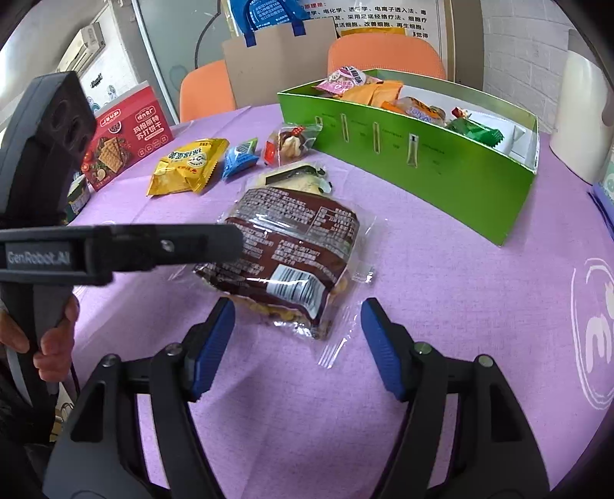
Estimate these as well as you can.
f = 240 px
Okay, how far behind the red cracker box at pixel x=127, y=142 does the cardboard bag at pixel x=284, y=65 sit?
roughly 26.0 cm
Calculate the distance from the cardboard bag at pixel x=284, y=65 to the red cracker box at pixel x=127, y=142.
roughly 56.4 cm
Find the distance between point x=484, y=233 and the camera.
roughly 13.5 cm
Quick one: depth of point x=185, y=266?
roughly 17.7 cm
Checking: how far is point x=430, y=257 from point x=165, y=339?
roughly 18.7 cm
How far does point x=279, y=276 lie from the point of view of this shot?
roughly 11.5 cm
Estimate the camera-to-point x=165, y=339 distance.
roughly 13.4 cm
